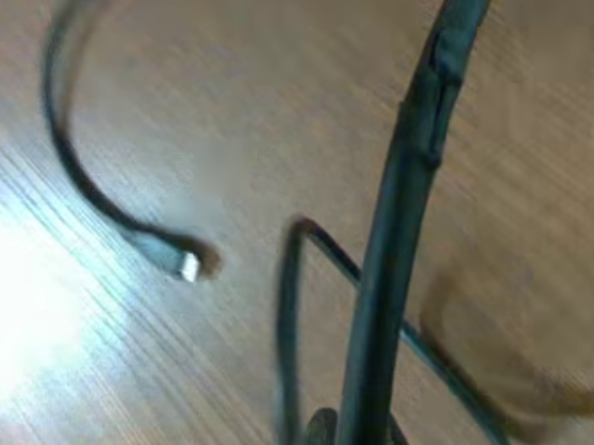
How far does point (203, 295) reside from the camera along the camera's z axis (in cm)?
26.6

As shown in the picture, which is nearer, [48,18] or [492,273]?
[492,273]

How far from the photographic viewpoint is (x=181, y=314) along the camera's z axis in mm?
271

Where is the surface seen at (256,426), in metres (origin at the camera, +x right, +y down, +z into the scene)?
(-0.017, 0.088, 0.249)

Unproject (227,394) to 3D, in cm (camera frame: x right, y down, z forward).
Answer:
(-3.0, 7.6, 25.6)

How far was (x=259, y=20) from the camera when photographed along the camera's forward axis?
0.27m

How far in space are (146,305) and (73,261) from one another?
2.00 inches

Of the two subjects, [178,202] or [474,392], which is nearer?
[474,392]

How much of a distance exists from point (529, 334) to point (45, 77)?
0.906ft

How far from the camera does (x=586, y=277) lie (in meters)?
0.20

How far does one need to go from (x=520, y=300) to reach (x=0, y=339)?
0.27 metres

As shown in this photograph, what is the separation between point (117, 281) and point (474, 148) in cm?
18.0

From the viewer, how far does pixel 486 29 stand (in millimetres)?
218

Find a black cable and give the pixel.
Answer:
(408, 179)

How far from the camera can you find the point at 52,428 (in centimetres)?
30.0

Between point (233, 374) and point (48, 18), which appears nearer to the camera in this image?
point (233, 374)

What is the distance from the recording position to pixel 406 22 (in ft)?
0.77

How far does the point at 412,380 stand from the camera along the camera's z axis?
220 mm
